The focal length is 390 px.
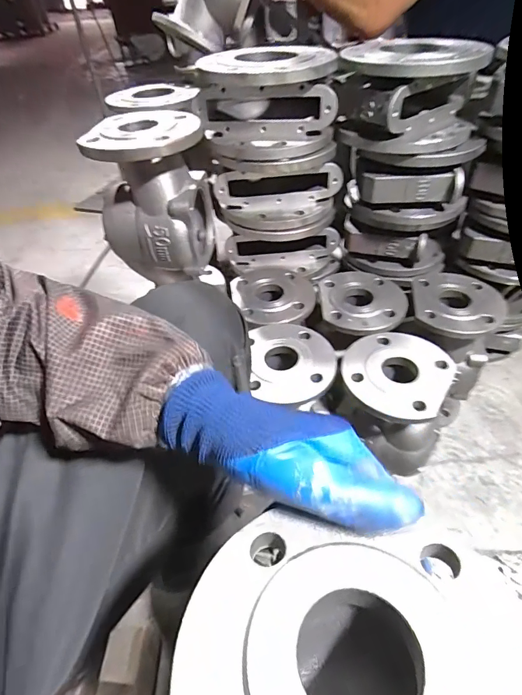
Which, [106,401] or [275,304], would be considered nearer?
[106,401]

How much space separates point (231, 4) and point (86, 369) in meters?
1.00

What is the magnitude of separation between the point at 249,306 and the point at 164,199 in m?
0.22

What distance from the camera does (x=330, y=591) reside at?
18.9cm

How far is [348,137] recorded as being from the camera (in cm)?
62.6

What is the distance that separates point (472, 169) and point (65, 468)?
74.3 centimetres

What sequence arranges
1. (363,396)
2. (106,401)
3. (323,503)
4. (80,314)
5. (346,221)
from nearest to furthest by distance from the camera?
1. (323,503)
2. (106,401)
3. (80,314)
4. (363,396)
5. (346,221)

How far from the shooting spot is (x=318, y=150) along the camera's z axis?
0.62 meters

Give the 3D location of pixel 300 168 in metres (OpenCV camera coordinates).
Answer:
(0.064, -0.289, 0.626)

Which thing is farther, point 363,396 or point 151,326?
point 363,396

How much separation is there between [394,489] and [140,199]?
49.6 cm

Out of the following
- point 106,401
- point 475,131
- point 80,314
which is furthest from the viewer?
point 475,131

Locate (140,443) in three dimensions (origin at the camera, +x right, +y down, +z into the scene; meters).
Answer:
(-0.079, 0.063, 0.255)

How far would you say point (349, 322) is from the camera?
631 millimetres

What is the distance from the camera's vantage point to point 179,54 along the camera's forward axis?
64.69 inches

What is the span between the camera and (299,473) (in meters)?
0.20

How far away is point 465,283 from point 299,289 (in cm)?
29.1

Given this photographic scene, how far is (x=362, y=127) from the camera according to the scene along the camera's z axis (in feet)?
1.98

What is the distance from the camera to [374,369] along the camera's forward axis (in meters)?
0.56

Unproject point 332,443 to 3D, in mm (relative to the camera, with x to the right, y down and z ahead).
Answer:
(41, 55, 224)

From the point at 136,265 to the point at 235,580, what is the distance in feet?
1.65

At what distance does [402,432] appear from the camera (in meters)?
0.57

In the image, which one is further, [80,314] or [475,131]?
[475,131]
